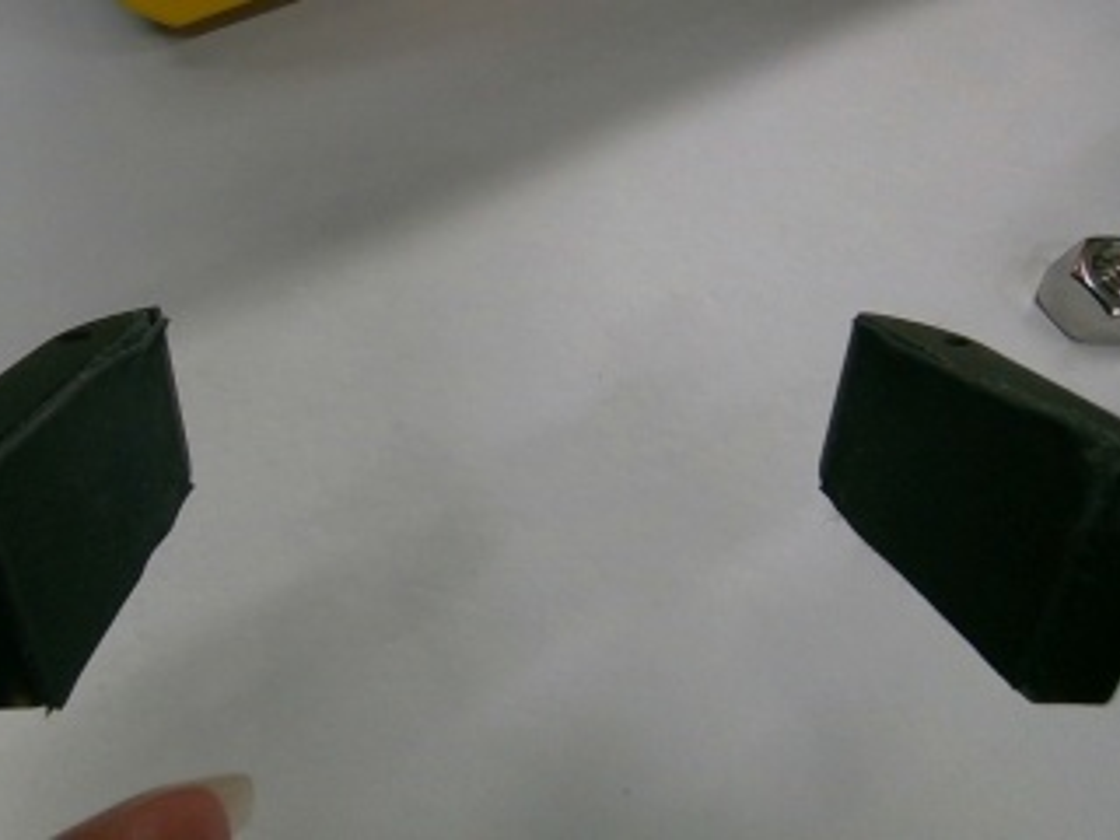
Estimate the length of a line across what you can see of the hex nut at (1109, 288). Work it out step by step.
Real span ≈ 2.2 cm
Opposite edges: (1109, 239), (1109, 341)
Span in pixels = 341 - 239 = 102 px
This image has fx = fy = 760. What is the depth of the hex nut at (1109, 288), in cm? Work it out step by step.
Depth = focal length × real span / span in pixels = 760 × 2.2 / 102 = 16.4 cm
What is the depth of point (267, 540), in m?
0.147
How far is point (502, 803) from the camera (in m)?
0.129
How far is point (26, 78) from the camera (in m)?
0.197
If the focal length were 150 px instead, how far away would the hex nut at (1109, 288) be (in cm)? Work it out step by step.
Depth = focal length × real span / span in pixels = 150 × 2.2 / 102 = 3.2 cm
